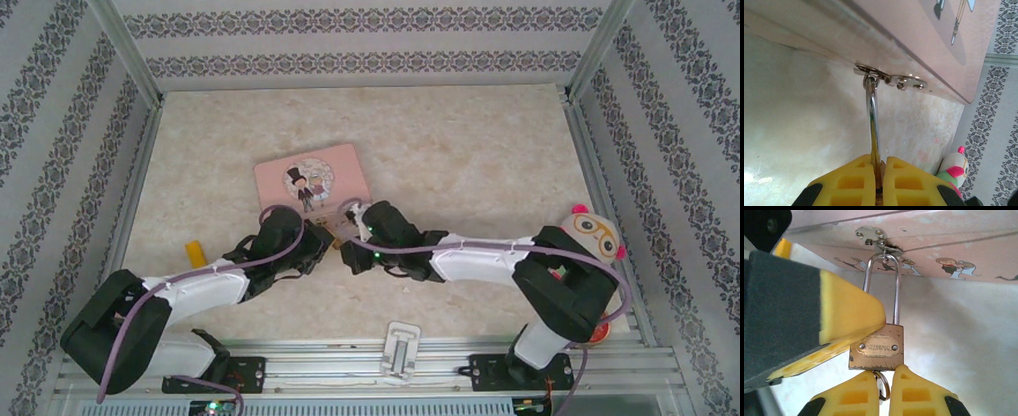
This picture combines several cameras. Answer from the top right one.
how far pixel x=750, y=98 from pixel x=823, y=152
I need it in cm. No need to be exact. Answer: My estimate is 7 cm.
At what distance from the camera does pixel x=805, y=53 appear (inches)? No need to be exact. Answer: Estimated at 4 in.
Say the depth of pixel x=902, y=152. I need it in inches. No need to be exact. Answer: The depth is 11 in.
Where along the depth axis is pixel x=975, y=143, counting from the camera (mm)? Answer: 669 mm, roughly.
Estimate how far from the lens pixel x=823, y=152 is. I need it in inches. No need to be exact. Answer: Roughly 6 in.
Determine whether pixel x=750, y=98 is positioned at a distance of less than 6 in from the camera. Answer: Yes.
